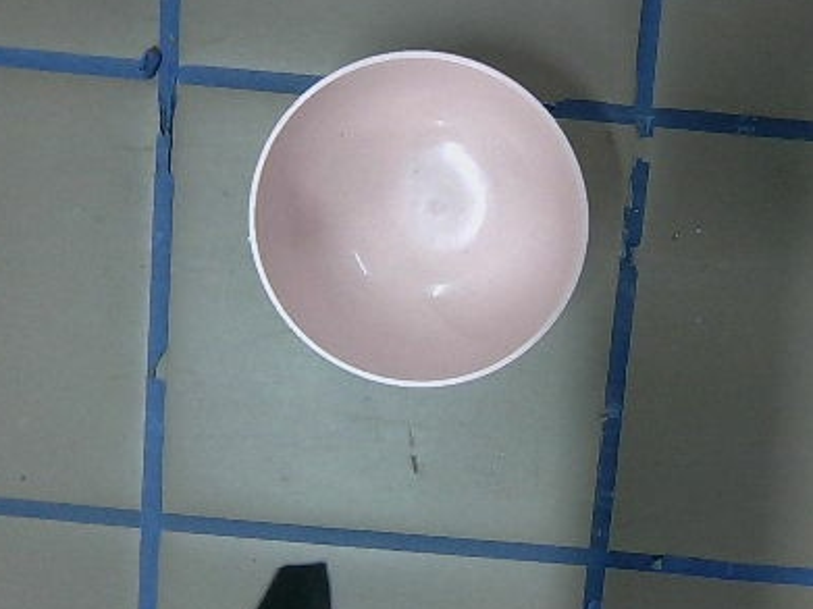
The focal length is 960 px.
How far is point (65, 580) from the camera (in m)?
0.518
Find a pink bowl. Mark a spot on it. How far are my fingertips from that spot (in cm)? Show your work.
Where the fingertips would meet: at (618, 586), depth ≈ 16.0 cm
Pink bowl: at (421, 210), depth ≈ 48.0 cm
Ahead = object depth - fingertip depth = 48.0 - 16.0 = 32.0 cm
Right of the fingertips ≈ -7.4 cm
Down from the fingertips ≈ -7.2 cm
Distance = √(ahead² + right² + down²) = √(32.0² + (-7.4)² + (-7.2)²) = 33.6 cm
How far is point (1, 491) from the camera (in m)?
0.510
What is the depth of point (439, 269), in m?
0.482
